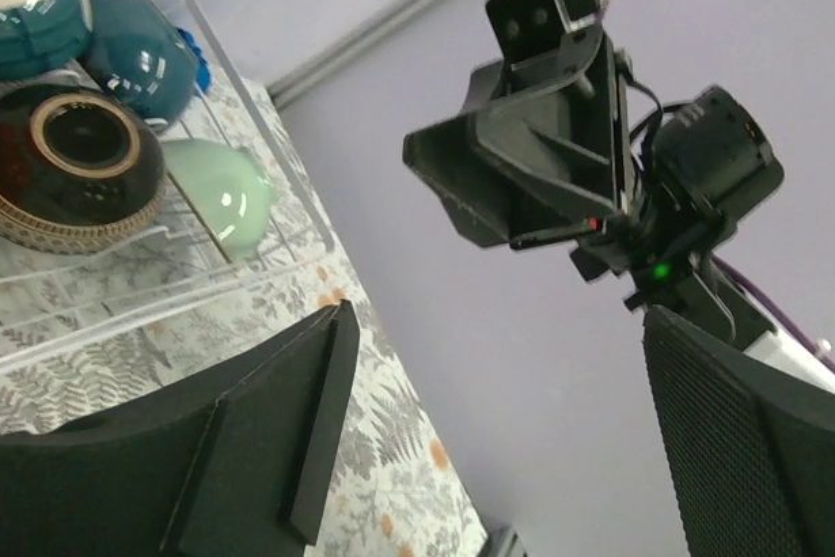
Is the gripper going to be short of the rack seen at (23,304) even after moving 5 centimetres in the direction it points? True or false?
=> true
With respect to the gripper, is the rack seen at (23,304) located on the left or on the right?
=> left
